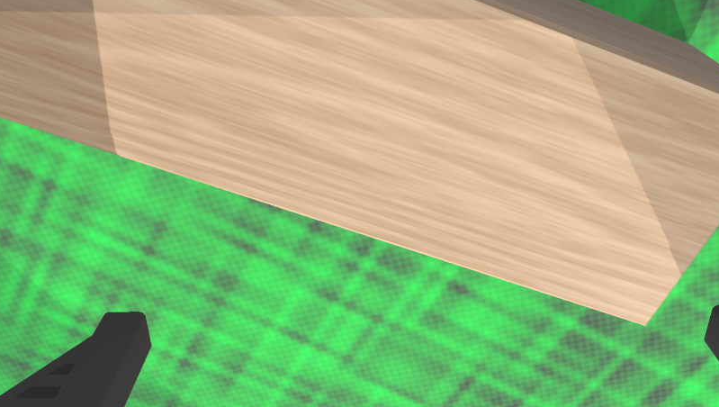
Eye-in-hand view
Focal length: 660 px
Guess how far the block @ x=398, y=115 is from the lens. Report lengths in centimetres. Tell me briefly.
The camera is separated from the block @ x=398, y=115 by 10.1 cm.
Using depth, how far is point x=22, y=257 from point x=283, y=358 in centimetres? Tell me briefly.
A straight line from point x=22, y=257 to point x=283, y=358 would be 7.2 cm long.
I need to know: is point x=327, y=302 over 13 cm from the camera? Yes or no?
Yes
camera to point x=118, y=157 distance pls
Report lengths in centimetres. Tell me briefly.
In camera coordinates, point x=118, y=157 has a depth of 15.2 cm.
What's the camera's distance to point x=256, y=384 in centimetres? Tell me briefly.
Seen from the camera, point x=256, y=384 lies at a depth of 18.5 cm.
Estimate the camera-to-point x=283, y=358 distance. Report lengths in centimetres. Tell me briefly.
Point x=283, y=358 sits 18.0 cm from the camera.
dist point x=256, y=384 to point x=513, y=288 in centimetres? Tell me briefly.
Between point x=256, y=384 and point x=513, y=288, the distance is 7.6 cm.
